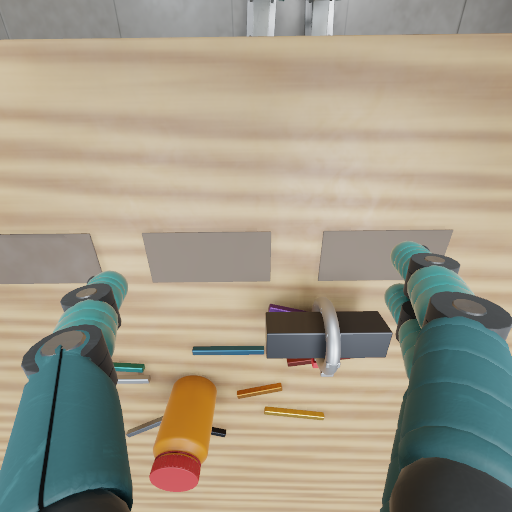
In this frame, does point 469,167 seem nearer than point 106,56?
No

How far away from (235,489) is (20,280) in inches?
31.77

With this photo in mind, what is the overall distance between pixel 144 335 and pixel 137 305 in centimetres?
7.1

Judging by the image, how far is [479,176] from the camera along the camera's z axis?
1.150 ft

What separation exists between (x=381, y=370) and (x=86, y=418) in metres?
0.593

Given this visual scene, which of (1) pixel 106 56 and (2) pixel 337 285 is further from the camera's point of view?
(2) pixel 337 285

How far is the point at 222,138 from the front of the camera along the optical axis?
0.329m

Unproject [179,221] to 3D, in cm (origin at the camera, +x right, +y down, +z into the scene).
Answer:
(-11.6, -5.2, 37.9)

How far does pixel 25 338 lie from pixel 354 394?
27.01 inches

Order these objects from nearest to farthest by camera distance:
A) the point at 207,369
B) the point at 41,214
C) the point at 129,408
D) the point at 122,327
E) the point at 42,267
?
the point at 41,214
the point at 42,267
the point at 122,327
the point at 207,369
the point at 129,408

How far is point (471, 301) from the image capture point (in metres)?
0.069

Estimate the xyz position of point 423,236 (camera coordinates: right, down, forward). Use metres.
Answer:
(0.260, -0.030, 0.386)

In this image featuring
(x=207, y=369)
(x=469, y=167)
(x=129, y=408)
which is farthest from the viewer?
(x=129, y=408)

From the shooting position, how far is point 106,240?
0.392 m

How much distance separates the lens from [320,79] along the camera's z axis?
0.301m

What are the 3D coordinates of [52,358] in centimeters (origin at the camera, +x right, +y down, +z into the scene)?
(-5.6, 2.8, 6.9)

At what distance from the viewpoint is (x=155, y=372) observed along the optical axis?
0.524 meters

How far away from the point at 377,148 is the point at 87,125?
1.253 ft

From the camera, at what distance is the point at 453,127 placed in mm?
324

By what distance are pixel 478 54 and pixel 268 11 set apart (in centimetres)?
81.8

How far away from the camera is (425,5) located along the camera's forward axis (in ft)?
2.803

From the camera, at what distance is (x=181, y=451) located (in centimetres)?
40.5
